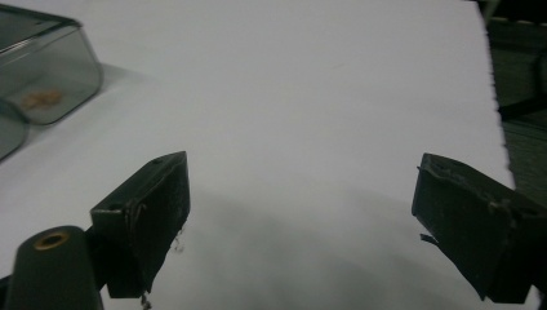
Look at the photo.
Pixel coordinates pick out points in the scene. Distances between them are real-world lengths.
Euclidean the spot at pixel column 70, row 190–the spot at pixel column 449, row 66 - 282 mm
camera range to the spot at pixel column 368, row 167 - 158 mm
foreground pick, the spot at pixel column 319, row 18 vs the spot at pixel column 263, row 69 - the spot at pixel column 263, row 69
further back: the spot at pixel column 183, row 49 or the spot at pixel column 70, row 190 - the spot at pixel column 183, row 49
